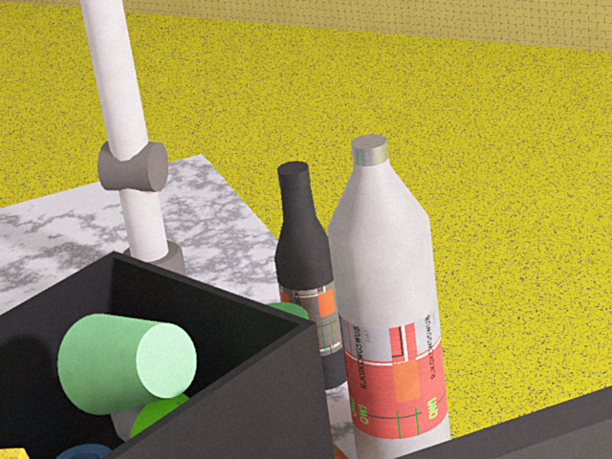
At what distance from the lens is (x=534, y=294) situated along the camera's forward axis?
3.18 metres

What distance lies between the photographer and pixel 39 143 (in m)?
4.18

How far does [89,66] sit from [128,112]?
3.01 m

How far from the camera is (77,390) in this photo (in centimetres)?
134.0

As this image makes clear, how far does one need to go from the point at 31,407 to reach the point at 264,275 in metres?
0.40

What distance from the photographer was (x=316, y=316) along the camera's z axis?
153.1 centimetres

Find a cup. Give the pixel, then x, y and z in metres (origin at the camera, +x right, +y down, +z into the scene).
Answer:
(123, 362), at (-0.149, 0.109, 1.296)

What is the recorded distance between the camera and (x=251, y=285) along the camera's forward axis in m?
1.78

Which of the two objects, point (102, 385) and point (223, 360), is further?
point (223, 360)

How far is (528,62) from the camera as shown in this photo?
14.004ft

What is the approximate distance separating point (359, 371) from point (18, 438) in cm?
32.7

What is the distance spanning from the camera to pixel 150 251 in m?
1.78

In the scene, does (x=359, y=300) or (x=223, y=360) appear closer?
(x=359, y=300)

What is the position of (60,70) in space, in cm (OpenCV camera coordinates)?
(-71.8, -46.6, 465.5)

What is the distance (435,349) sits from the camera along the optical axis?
1395mm

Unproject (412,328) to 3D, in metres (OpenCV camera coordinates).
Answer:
(0.092, 0.085, 1.365)

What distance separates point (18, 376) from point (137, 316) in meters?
0.13

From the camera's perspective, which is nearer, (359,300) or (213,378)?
(359,300)
